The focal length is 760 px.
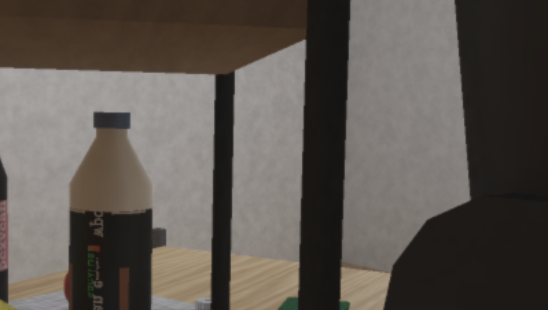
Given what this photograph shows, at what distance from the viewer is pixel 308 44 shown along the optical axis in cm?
34.1

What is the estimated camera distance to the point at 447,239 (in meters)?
0.25

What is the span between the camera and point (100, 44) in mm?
444

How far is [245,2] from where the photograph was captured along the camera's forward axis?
1.109ft

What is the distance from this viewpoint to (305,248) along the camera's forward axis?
34.4cm

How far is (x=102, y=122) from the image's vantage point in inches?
24.15
